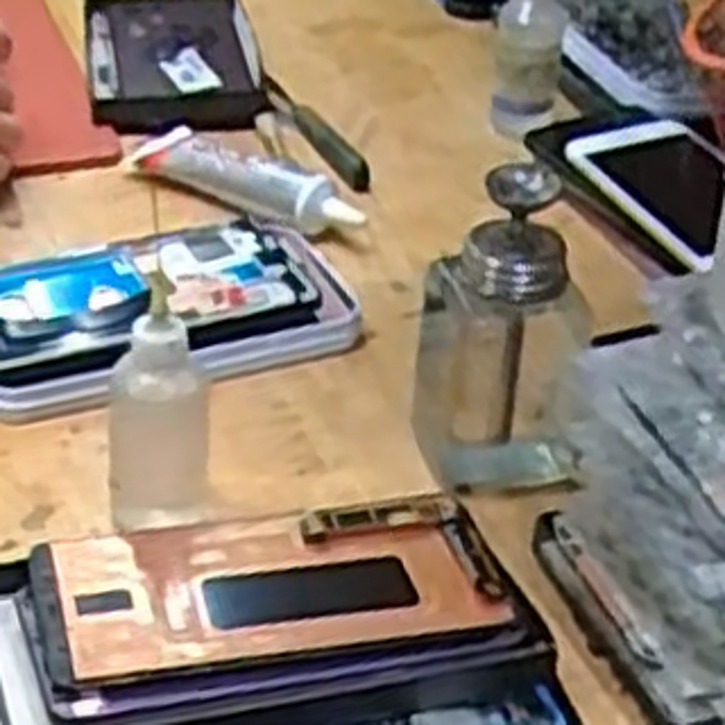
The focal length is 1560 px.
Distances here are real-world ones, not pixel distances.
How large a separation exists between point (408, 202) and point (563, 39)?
0.399 feet

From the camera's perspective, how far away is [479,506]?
608 mm

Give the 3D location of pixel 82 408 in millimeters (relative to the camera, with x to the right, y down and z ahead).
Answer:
(-113, 19, 626)

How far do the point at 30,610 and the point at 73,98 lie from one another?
1.356ft

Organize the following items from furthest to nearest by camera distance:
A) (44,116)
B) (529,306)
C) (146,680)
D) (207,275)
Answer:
1. (44,116)
2. (207,275)
3. (529,306)
4. (146,680)

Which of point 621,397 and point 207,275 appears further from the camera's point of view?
point 207,275

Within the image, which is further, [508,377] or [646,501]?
[508,377]

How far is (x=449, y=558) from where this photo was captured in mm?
530

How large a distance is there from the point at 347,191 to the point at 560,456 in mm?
218

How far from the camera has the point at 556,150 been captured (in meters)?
0.797

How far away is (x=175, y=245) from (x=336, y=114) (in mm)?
199

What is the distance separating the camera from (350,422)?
646mm

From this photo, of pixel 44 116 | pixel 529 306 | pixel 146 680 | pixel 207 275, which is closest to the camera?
pixel 146 680

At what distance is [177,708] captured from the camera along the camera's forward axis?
46.5 centimetres

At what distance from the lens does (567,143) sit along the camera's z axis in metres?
0.786

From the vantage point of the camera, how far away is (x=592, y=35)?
34.83 inches

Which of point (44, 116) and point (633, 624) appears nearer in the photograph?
point (633, 624)

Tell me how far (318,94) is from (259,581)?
43.6 centimetres

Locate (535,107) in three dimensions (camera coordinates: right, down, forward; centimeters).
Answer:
(9.0, -13.3, 84.9)

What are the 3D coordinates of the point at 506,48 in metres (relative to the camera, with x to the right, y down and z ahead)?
(0.073, -0.160, 0.831)

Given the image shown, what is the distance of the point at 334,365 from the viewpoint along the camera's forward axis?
0.682 m

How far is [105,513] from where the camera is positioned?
1.902 feet

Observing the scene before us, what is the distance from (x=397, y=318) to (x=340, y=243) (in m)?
0.072
